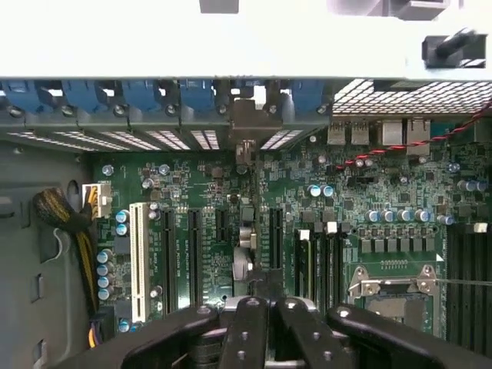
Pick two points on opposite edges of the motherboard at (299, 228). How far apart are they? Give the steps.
Real size ≈ 27.2 cm
Edge pixels: (97, 226), (446, 231)
Size in pixels = sqrt((446 - 97)^2 + (231 - 226)^2) = 349 px
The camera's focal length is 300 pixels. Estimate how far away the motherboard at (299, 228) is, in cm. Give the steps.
Distance = focal length * real size / size in pixels = 300 * 27.2 / 349 = 23.4 cm
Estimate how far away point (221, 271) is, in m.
0.23
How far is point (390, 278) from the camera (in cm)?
23.7
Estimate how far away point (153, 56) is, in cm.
7.9
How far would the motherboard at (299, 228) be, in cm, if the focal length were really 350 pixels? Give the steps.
Distance = focal length * real size / size in pixels = 350 * 27.2 / 349 = 27.3 cm
